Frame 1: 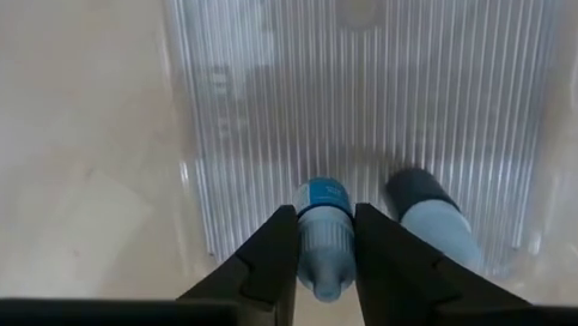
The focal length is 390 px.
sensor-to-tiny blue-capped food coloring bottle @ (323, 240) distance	90 mm
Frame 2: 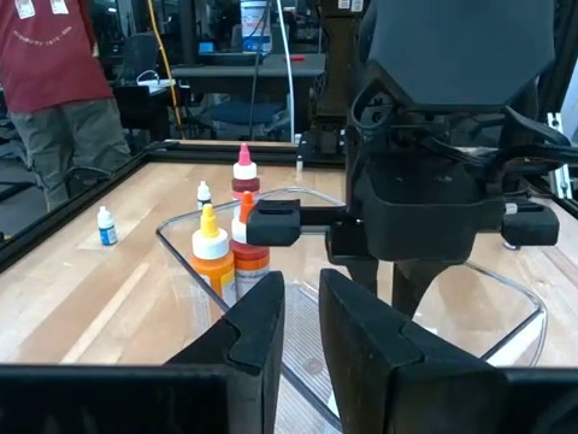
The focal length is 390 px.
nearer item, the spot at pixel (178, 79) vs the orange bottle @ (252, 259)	the orange bottle @ (252, 259)
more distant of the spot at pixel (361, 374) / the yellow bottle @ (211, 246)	the yellow bottle @ (211, 246)
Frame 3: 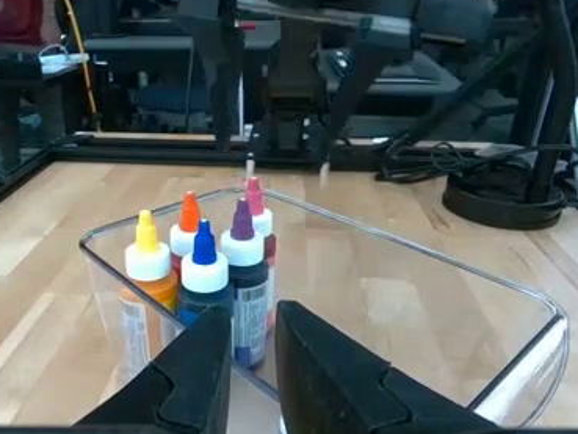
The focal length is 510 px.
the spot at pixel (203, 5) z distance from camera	261 mm
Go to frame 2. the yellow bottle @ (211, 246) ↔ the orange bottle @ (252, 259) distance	39 mm
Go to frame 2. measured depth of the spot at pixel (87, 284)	395 mm
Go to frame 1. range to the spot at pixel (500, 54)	127 mm
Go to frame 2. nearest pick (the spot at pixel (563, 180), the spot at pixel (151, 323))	the spot at pixel (151, 323)
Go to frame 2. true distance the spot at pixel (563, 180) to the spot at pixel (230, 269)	545 mm
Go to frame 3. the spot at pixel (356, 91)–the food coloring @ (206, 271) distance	126 mm
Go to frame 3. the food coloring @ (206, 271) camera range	282 mm
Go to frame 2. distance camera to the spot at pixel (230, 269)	308 mm
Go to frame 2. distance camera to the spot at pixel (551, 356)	326 mm
